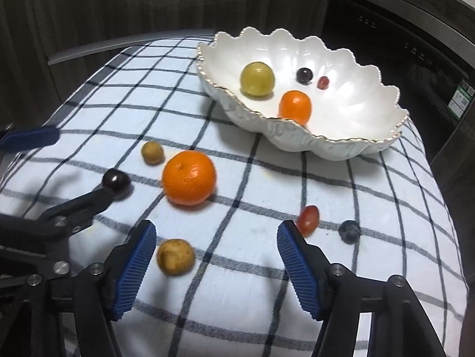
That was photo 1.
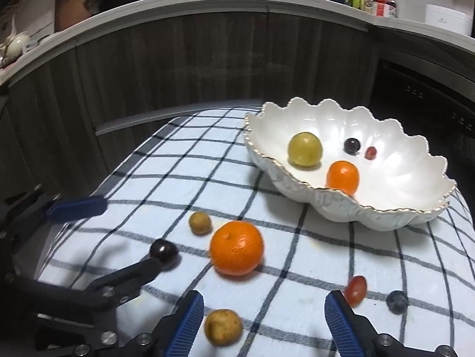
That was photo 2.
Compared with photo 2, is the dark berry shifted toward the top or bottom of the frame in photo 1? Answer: Top.
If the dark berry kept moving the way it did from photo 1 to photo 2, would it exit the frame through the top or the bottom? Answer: The bottom.
